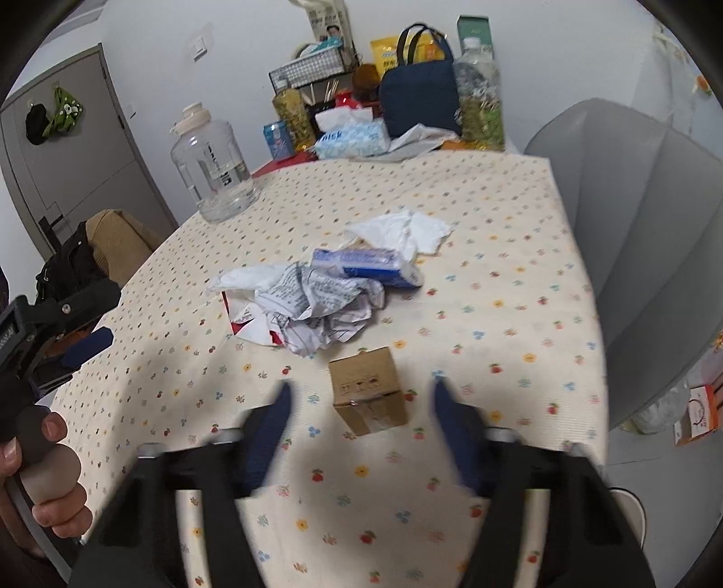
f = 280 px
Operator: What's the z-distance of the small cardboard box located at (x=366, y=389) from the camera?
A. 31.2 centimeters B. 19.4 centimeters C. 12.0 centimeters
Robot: C.
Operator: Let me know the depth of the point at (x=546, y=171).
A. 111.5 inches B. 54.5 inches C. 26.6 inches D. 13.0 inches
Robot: D.
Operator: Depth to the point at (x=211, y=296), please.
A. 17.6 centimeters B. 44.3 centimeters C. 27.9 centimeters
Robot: C.
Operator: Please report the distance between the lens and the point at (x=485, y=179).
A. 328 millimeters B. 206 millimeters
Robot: A.
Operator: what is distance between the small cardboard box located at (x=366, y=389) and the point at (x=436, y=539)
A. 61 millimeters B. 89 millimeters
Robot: B.
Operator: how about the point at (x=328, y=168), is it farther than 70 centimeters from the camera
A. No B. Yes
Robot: A.
